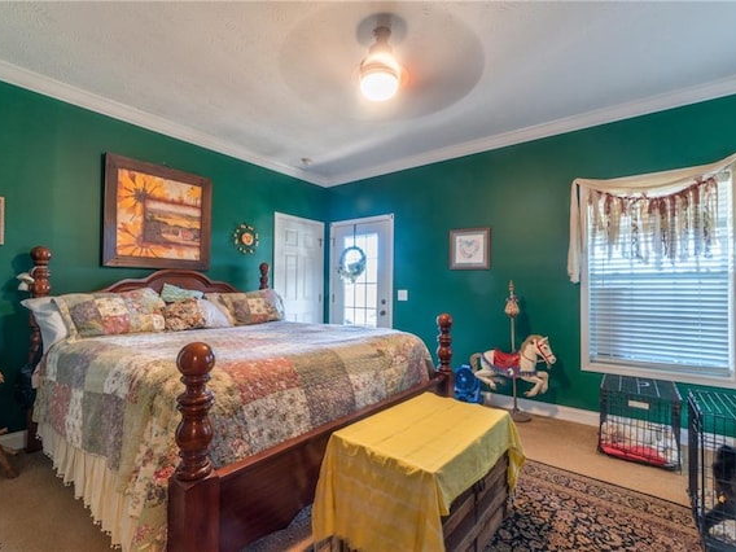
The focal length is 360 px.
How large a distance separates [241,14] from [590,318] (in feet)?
11.6

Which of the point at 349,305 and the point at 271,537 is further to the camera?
the point at 349,305

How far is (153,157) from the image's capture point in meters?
3.37

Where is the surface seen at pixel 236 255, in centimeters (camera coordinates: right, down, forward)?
(-148, -23, 406)

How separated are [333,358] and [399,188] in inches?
119

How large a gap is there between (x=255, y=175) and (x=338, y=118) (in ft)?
4.69

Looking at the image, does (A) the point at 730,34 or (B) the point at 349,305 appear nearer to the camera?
(A) the point at 730,34

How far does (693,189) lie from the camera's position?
2.88 meters

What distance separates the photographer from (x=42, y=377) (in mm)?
2299

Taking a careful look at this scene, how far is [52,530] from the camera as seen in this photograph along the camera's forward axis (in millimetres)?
1721

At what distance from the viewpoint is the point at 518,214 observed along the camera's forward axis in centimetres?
370

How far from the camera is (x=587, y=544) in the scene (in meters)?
1.72

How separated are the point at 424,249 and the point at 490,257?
2.56 feet

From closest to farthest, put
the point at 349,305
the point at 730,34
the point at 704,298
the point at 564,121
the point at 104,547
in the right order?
1. the point at 104,547
2. the point at 730,34
3. the point at 704,298
4. the point at 564,121
5. the point at 349,305

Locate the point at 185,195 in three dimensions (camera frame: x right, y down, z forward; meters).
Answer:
(-1.82, -0.81, 3.58)

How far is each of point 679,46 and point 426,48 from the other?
1.62 m

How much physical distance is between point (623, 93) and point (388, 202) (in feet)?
8.18

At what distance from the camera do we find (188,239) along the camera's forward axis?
3.60m

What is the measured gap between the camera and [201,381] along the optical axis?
1.23 m

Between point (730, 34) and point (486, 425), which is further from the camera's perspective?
point (730, 34)

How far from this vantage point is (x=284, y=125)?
3486 millimetres

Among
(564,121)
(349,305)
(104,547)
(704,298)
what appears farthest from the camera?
(349,305)

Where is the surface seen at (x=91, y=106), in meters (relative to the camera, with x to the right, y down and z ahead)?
(-2.29, -1.40, 2.96)
